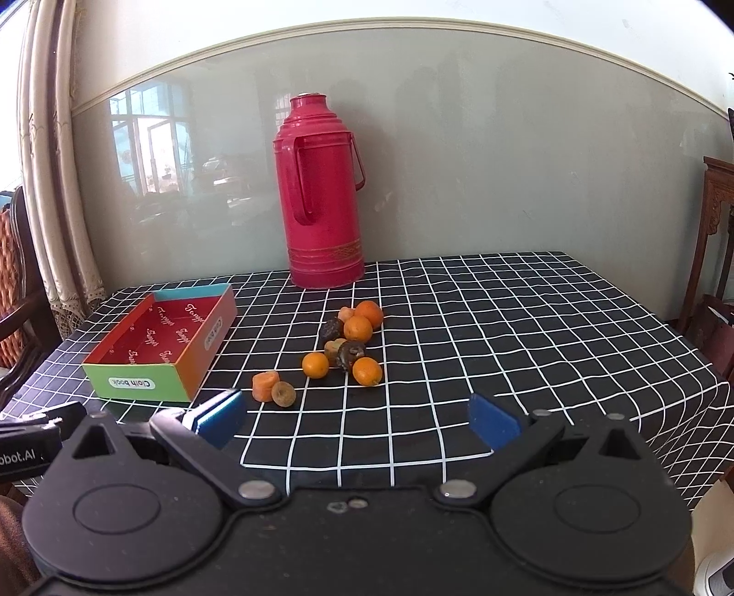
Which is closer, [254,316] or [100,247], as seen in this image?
[254,316]

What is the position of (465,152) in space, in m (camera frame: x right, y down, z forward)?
(0.227, -0.335, 0.640)

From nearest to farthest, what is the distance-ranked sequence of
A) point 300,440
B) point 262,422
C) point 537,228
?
1. point 300,440
2. point 262,422
3. point 537,228

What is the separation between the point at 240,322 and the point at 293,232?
0.186 m

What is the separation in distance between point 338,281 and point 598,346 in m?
0.448

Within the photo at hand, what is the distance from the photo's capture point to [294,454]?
0.287 meters

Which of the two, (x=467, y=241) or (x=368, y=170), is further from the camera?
(x=467, y=241)

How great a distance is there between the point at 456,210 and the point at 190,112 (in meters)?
0.634

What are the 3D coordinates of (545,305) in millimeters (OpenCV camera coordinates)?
(300, -10, 491)

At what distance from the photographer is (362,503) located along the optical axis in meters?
0.054

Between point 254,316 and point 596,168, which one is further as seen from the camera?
point 596,168

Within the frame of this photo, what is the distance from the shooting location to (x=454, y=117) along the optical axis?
0.608m

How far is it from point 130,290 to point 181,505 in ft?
2.829

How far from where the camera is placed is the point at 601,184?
645mm

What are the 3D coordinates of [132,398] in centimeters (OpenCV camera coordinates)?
(-28.5, 11.0, 35.3)

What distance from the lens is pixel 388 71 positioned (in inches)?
22.40

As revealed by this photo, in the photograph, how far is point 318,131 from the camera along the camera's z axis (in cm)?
50.2

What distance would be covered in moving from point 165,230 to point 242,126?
310 mm

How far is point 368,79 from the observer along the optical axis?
0.578m

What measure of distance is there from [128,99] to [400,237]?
758mm

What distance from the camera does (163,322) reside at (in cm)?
54.3

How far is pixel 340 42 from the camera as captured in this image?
0.541 m

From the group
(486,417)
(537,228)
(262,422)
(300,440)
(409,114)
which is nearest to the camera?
(486,417)
